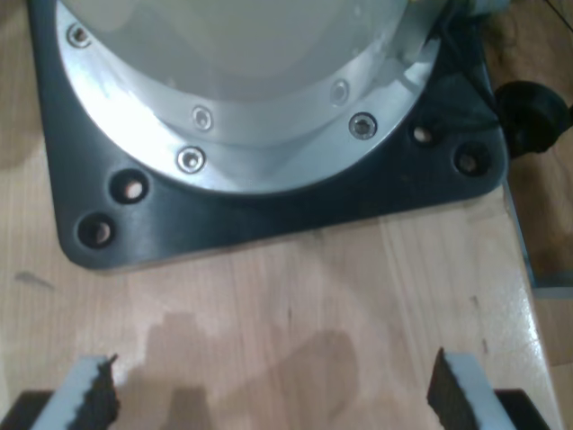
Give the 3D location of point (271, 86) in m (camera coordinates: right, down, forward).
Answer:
(-0.004, -0.030, 0.127)

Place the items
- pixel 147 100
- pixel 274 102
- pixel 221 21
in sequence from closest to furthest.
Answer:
pixel 221 21 < pixel 274 102 < pixel 147 100

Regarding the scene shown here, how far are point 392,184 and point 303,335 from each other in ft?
0.182

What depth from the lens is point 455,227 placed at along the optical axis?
0.583 feet

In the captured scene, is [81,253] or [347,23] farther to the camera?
[81,253]

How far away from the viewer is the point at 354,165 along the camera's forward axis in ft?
0.556

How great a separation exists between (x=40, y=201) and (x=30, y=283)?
2.7 cm

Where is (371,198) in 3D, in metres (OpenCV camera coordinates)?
(0.027, -0.005, 0.175)

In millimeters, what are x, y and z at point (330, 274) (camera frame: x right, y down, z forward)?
(14, 19, 176)

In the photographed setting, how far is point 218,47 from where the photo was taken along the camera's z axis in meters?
0.109

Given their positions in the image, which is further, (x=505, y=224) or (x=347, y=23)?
(x=505, y=224)

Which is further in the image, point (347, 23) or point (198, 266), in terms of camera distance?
point (198, 266)

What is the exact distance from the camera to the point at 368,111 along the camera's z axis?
0.545 feet

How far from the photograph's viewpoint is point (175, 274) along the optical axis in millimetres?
177

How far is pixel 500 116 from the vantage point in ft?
0.567

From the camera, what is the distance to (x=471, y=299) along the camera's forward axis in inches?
6.87

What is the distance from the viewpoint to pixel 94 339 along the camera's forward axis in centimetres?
17.5

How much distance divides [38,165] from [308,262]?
0.095 m

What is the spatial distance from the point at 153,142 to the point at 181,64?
53mm

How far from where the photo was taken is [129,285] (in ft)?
0.581

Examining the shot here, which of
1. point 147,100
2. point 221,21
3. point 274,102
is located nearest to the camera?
point 221,21

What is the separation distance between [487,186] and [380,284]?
0.046m
